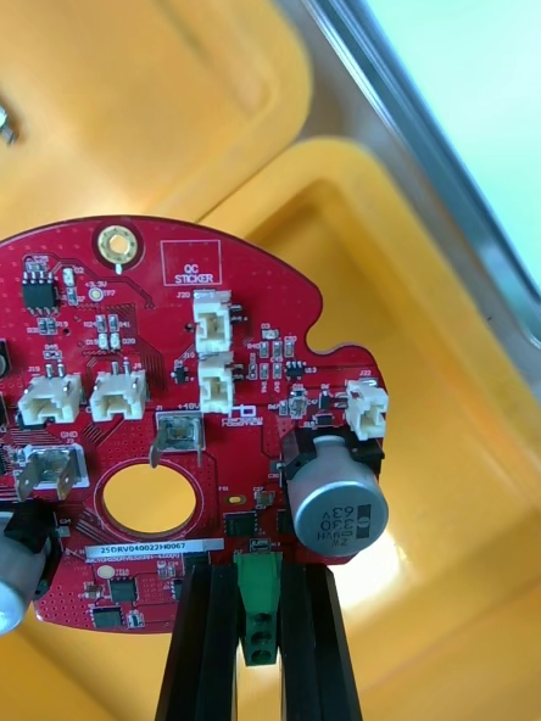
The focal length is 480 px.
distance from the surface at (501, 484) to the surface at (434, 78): 22 cm
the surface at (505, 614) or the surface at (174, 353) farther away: the surface at (505, 614)
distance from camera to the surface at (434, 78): 23 cm
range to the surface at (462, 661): 29 cm
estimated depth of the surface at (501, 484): 28 cm
